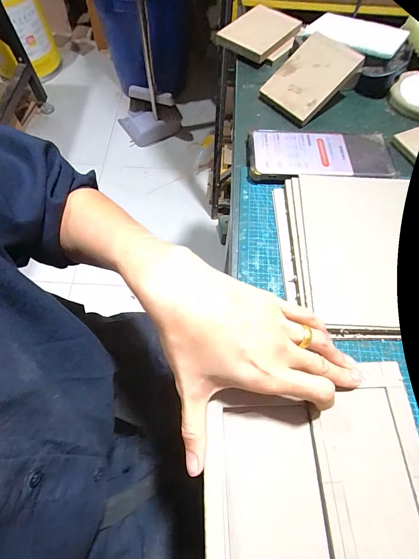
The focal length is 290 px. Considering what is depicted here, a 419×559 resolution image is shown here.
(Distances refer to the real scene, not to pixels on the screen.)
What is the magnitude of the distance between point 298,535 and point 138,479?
8.60 inches

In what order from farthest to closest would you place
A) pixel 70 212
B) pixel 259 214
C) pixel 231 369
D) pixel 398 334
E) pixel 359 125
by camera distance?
pixel 359 125
pixel 259 214
pixel 70 212
pixel 398 334
pixel 231 369

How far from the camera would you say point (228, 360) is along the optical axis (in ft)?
0.630

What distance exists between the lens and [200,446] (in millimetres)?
203

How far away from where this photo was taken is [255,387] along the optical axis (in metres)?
0.196

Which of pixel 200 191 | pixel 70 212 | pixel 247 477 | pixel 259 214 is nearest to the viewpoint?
pixel 247 477

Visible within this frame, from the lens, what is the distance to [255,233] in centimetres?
30.5

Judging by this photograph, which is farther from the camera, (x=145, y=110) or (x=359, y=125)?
(x=145, y=110)

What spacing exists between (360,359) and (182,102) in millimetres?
1622

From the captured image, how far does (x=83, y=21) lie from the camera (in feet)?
6.195

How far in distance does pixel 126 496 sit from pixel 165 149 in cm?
139.4

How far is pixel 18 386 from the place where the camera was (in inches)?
7.89

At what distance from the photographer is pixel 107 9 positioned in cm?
135.3

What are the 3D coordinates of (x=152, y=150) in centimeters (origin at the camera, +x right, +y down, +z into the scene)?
(-28.2, -63.3, 143.0)

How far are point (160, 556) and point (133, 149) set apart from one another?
1.515 metres

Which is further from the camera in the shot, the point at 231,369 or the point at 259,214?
the point at 259,214

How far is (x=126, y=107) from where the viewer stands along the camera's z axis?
4.843 ft

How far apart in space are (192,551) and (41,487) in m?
0.220

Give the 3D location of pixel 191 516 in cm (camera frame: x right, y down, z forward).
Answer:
(-2.1, 28.3, 34.8)

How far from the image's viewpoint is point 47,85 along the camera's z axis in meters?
1.615

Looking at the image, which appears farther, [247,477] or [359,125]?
[359,125]

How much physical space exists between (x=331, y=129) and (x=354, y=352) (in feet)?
0.919

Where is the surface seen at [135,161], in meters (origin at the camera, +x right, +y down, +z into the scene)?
(-0.363, -0.576, 1.427)
